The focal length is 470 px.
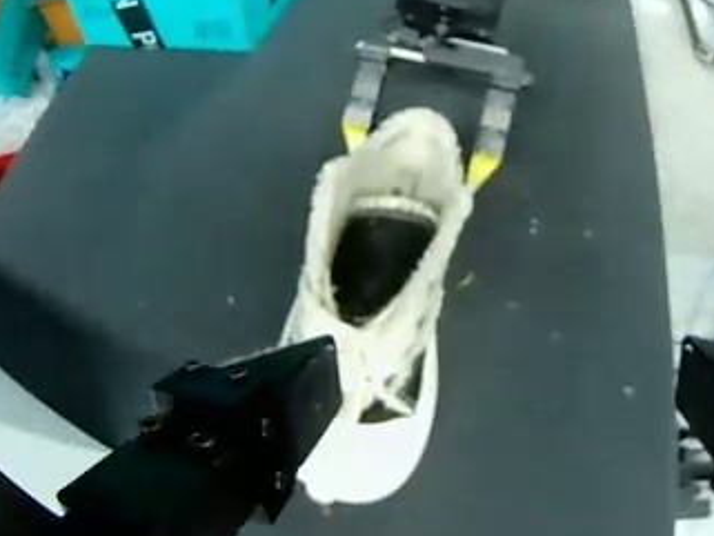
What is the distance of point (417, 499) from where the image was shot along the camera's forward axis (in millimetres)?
270

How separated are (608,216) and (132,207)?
402 millimetres

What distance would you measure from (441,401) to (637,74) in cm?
39.3

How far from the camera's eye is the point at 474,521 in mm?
260

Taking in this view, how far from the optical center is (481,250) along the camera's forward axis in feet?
1.101

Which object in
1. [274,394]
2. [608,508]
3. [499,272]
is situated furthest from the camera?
[499,272]

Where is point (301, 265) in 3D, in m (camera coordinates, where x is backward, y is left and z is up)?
(-0.344, 0.041, 0.001)

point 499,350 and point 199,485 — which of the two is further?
point 499,350

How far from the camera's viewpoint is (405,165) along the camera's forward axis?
0.329m

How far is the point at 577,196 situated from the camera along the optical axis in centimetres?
34.7

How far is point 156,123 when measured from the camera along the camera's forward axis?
41.7 cm

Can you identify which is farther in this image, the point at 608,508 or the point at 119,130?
the point at 119,130

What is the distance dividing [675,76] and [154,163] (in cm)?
174.0

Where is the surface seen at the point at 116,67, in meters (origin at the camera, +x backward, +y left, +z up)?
(-0.461, 0.296, 0.203)

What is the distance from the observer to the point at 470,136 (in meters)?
0.381

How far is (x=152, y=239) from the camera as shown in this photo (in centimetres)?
36.5

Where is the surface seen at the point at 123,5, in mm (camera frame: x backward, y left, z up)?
(-412, 279, 254)

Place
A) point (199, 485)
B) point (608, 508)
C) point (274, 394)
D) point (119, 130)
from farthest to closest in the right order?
point (119, 130)
point (608, 508)
point (274, 394)
point (199, 485)

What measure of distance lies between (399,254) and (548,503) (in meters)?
0.184

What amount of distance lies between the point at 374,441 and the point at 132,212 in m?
0.275

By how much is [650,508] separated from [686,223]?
1.154 meters

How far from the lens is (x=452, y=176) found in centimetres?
30.4

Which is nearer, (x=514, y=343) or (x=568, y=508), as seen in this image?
(x=568, y=508)
